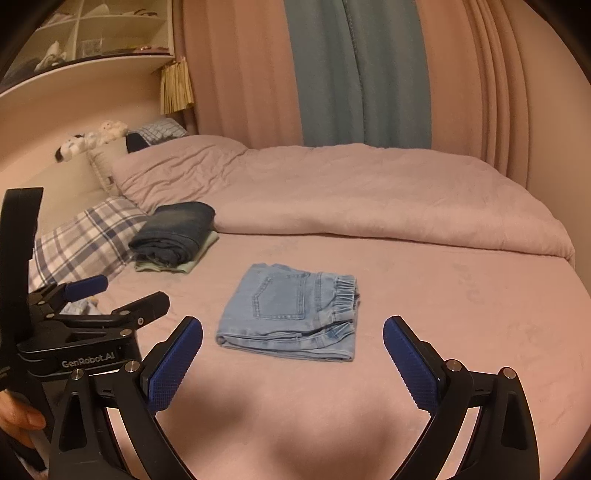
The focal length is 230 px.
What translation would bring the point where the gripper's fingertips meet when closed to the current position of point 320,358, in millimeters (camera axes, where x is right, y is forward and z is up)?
(38, 177, -119)

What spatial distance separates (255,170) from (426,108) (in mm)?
969

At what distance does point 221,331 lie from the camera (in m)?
0.360

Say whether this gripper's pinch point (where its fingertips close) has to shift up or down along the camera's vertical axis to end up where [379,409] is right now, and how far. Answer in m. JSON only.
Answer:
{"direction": "down", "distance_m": 0.163}

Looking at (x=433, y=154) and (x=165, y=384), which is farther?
(x=433, y=154)

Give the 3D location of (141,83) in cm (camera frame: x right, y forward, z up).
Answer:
(-101.6, 97.9, 111.7)

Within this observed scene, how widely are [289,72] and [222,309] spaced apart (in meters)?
1.317

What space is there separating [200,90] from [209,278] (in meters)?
1.364

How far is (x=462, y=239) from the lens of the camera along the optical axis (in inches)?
17.96

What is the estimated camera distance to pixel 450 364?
66 mm

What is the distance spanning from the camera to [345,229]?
560 millimetres

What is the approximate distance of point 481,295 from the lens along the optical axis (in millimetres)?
338

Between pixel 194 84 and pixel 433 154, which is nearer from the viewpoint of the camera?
pixel 433 154

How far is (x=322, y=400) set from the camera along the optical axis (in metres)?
0.253

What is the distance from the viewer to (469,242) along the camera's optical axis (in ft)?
1.480

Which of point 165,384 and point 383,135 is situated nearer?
point 165,384

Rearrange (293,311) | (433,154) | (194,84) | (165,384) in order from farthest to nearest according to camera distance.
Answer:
(194,84)
(433,154)
(293,311)
(165,384)

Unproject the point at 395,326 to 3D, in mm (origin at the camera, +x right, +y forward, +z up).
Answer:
(50, 102, -37)

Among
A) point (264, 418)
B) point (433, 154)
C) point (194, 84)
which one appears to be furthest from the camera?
point (194, 84)

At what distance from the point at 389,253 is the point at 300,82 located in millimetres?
1117

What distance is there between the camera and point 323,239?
58.9 cm

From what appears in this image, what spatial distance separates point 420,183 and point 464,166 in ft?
1.298

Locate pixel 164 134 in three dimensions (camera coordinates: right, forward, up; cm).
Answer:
(-73.6, 105.3, 66.7)

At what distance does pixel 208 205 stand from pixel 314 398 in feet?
2.009

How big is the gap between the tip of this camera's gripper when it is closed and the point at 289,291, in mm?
293

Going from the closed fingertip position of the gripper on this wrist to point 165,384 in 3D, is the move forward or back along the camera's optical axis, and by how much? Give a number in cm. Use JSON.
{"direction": "back", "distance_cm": 6.2}

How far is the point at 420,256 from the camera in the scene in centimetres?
47.3
